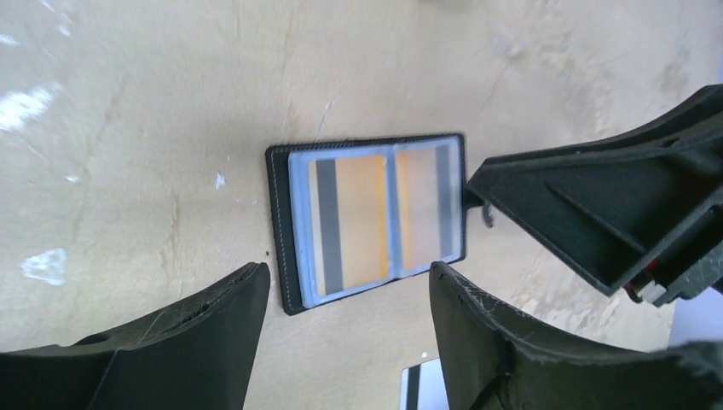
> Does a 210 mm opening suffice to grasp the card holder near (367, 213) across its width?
yes
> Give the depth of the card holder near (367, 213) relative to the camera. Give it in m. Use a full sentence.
The camera is separated from the card holder near (367, 213) by 0.240 m.
